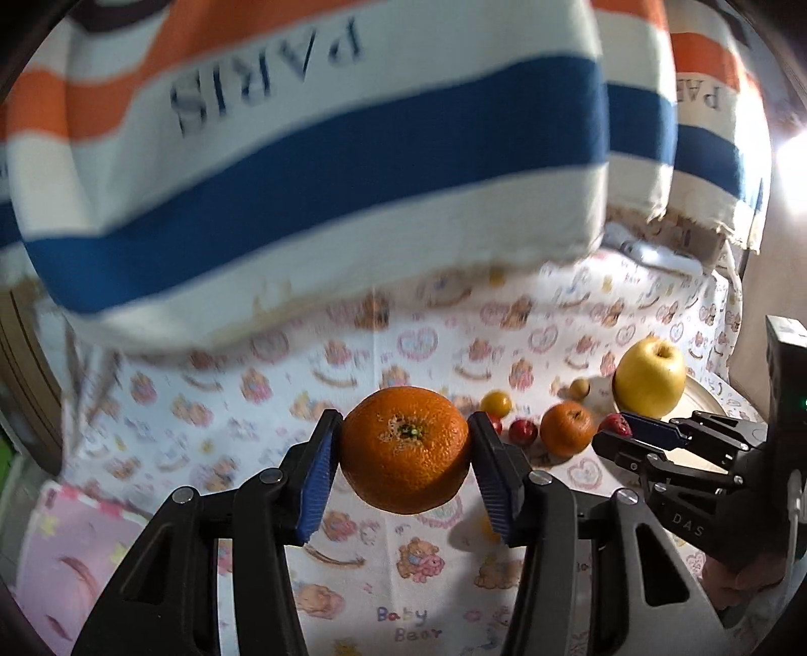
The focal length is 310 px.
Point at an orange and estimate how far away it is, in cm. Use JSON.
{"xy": [404, 445], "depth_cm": 9.5}
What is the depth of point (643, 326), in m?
0.310
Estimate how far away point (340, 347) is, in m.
0.267
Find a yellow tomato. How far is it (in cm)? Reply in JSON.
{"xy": [497, 404], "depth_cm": 25.9}
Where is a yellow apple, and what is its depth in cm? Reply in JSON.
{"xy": [651, 374], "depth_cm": 22.6}
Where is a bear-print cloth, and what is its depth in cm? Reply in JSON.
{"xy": [150, 424], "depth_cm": 23.4}
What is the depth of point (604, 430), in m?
0.165
